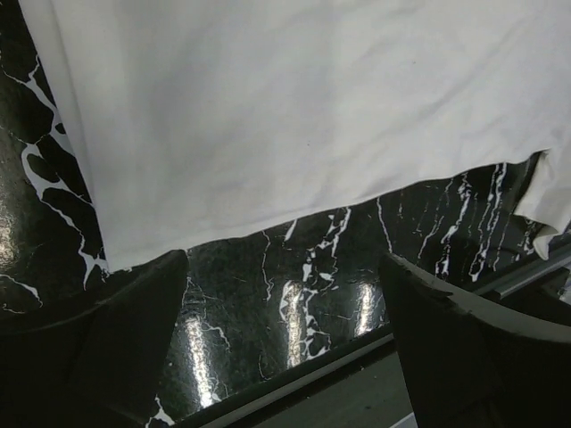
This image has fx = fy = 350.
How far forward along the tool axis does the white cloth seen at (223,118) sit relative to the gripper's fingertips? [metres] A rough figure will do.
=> The forward distance from the fingertips along the gripper's pointing direction to the white cloth seen at (223,118) is 0.07 metres.
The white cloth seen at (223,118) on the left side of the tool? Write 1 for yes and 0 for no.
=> 1
